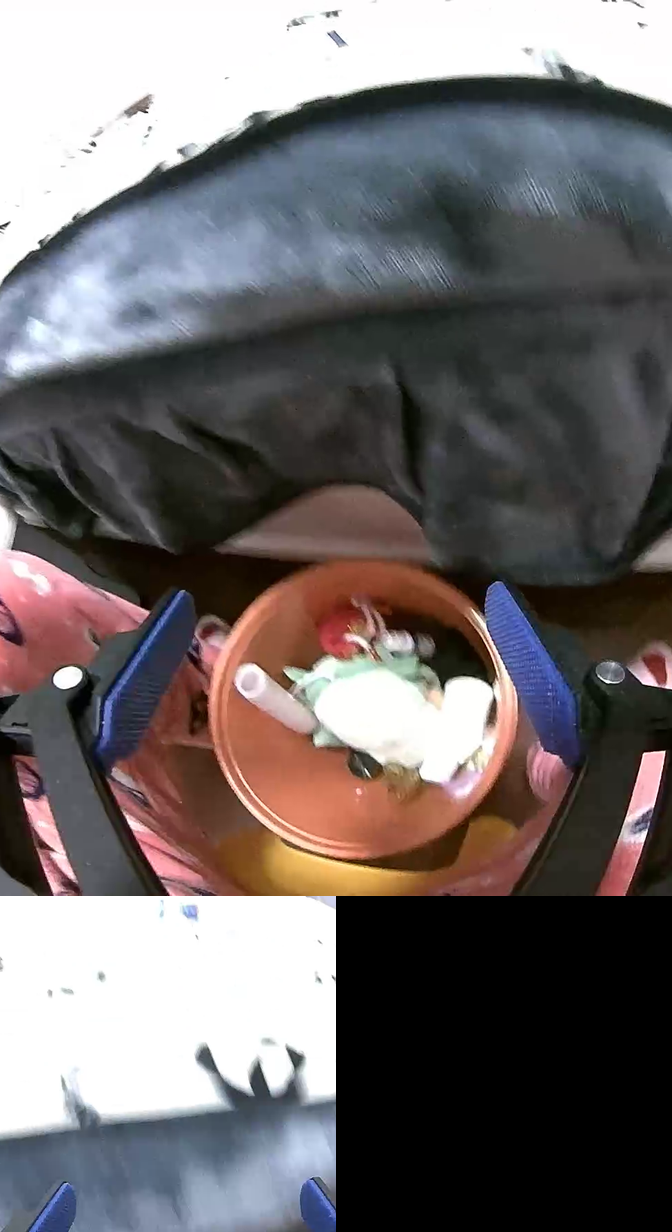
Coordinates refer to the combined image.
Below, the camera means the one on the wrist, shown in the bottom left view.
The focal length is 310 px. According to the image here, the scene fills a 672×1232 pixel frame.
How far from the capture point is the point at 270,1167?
0.554 feet

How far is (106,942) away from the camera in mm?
424

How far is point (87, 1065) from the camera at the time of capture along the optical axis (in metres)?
0.212

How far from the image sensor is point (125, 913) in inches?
21.76

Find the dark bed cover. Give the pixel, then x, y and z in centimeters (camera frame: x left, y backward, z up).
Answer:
[162,1177], at (0.4, -15.9, -6.1)

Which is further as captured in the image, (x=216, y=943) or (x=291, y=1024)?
(x=216, y=943)

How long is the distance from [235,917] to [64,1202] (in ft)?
1.839

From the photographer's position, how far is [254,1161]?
0.169 m

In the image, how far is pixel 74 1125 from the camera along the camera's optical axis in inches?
6.74

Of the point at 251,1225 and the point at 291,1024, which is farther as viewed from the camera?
the point at 291,1024

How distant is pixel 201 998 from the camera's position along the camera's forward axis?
0.950 ft

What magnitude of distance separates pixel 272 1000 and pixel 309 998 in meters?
0.043

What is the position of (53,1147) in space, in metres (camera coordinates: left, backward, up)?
(0.066, -0.161, -0.046)

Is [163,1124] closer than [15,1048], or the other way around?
[163,1124]

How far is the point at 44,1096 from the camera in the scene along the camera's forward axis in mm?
190

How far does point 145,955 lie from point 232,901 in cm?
40.3

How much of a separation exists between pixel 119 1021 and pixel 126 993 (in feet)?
0.177

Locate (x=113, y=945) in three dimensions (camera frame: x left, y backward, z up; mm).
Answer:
(79, -412, 170)
